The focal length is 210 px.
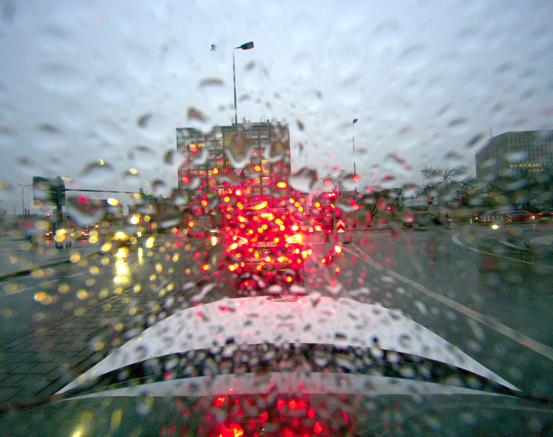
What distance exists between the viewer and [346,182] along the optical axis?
1226cm

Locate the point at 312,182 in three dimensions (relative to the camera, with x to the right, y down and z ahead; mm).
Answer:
(2438, -2575, 15726)

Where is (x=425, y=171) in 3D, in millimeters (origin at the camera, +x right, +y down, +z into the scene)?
(31994, -9848, 45550)

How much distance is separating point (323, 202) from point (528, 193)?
7342 cm

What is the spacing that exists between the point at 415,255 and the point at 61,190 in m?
26.7

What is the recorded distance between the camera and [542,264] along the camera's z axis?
6.07 m

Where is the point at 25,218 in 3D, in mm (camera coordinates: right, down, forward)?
(-64415, 292, 52280)

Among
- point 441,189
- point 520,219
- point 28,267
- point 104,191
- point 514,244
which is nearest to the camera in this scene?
point 28,267

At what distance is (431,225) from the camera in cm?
1982

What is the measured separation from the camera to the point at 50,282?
6044mm

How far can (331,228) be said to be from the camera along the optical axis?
41.0 ft

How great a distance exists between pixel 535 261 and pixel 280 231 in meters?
7.87

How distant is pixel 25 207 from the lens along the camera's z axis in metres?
52.4

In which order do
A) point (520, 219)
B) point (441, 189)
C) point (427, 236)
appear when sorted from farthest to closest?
point (441, 189), point (520, 219), point (427, 236)

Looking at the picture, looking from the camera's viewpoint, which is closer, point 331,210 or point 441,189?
point 331,210

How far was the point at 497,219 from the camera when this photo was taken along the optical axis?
22.0 metres

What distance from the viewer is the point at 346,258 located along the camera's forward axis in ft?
40.0

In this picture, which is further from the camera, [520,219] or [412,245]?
[520,219]

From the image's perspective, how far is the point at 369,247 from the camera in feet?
39.1

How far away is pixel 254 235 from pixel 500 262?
7.83m

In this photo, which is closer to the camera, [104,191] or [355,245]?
[355,245]

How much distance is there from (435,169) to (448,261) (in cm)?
4726

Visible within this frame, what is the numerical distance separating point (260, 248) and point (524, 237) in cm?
1456
